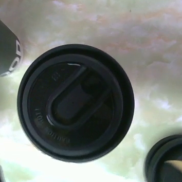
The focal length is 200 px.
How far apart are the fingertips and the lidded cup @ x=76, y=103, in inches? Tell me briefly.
Distance from the fingertips to the lidded cup @ x=76, y=103: 2.1 inches.
